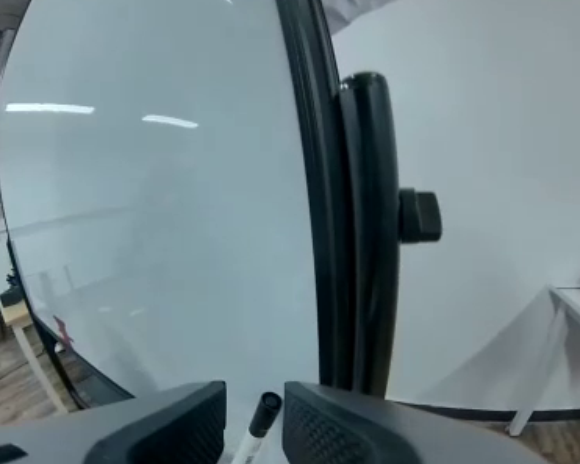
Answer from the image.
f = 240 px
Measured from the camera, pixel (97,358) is 0.303 metres away.
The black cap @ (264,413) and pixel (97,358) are 0.385 metres apart.
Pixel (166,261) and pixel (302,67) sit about 0.161 metres from each other.
